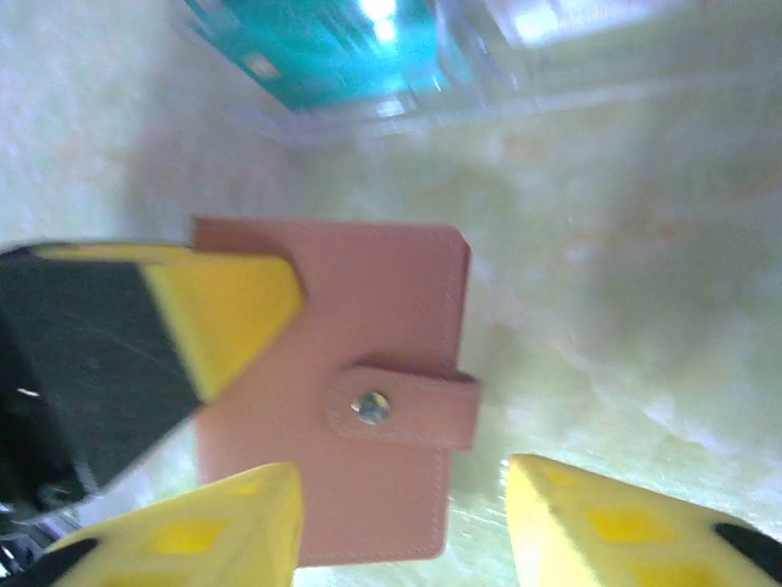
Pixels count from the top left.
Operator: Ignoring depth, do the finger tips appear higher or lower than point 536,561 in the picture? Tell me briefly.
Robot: The finger tips are higher in the picture.
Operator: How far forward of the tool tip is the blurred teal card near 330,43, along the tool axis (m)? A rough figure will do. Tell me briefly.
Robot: Approx. 0.11 meters.
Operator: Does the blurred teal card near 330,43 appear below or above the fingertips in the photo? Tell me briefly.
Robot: In the photo, the blurred teal card near 330,43 is above the fingertips.
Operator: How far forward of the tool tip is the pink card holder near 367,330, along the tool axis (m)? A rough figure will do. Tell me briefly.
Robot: Approx. 0.05 meters.
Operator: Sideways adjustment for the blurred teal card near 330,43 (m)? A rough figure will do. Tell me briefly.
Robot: Should be 0.02 meters to the left.
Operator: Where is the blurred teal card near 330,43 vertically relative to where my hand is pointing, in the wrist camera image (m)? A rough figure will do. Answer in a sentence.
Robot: That's 0.08 meters up, gripper frame.
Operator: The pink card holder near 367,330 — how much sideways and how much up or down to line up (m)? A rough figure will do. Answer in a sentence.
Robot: I'd say 0.01 meters to the left and 0.01 meters up.
